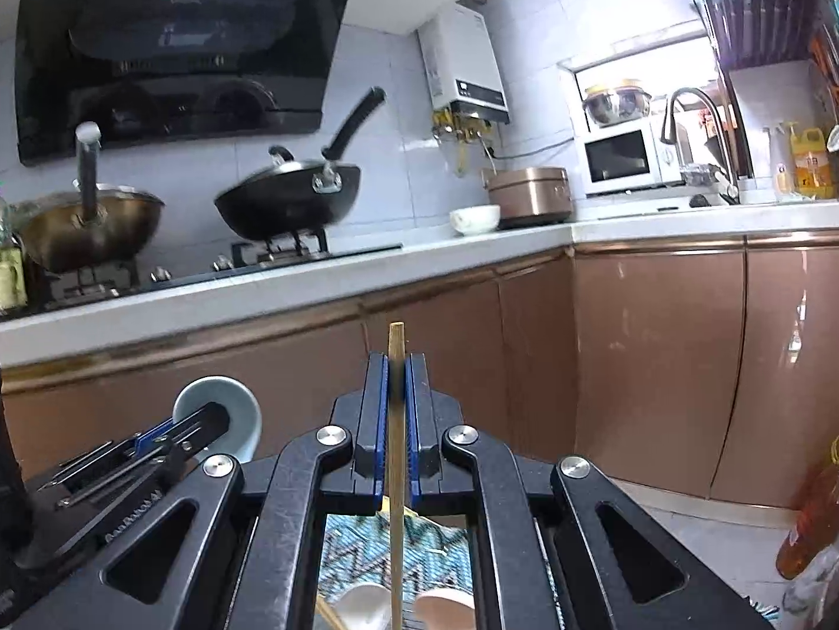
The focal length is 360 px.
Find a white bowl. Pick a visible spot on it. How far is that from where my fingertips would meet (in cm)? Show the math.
Where the fingertips would meet: pixel (398, 370), depth ~ 12.9 cm
White bowl: pixel (476, 218), depth ~ 117.3 cm
Forward = object depth - fingertip depth = 117.3 - 12.9 = 104.4 cm
Right of the fingertips ~ 26.6 cm
Down from the fingertips ~ -20.6 cm
Total distance = sqrt(forward**2 + right**2 + down**2) = sqrt(104.4**2 + 26.6**2 + (-20.6)**2) = 109.7 cm
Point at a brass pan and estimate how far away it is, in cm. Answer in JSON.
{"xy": [90, 228], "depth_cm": 41.1}
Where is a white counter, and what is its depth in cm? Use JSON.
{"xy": [270, 282], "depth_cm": 40.5}
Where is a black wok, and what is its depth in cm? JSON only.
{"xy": [288, 205], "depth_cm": 63.3}
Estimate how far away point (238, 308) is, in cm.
38.2
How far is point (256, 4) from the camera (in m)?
0.627
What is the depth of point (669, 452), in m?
0.632
